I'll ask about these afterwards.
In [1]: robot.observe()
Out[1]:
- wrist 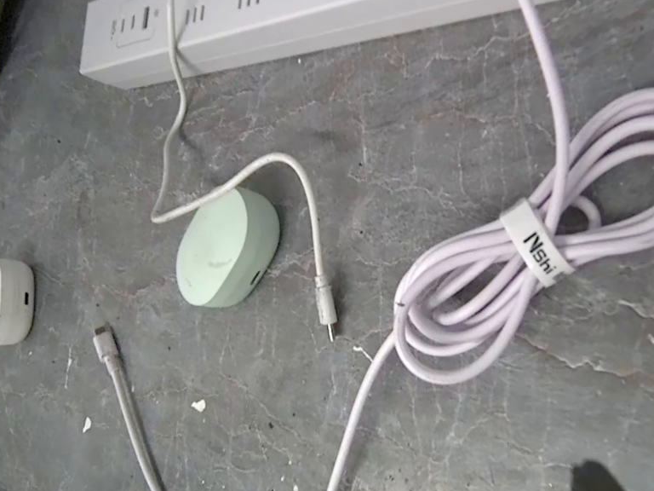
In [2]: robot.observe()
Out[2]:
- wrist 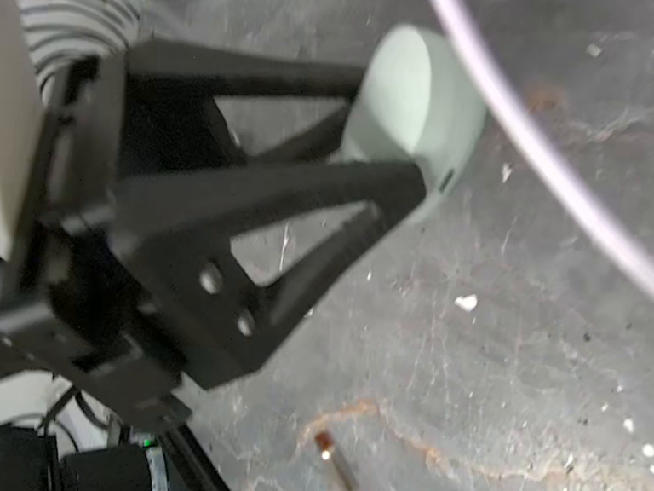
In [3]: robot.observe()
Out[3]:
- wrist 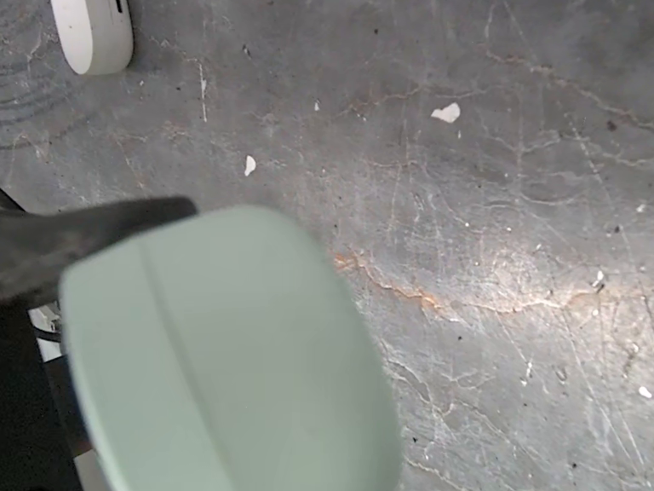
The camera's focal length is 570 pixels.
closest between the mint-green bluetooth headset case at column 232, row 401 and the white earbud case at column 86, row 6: The mint-green bluetooth headset case
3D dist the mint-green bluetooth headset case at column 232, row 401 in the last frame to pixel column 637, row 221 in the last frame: 139 millimeters
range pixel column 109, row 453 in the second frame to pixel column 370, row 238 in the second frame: 314 millimeters
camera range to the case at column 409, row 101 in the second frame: 173 millimeters
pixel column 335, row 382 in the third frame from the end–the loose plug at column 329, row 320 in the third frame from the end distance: 26 millimeters
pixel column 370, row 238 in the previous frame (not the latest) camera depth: 174 millimeters
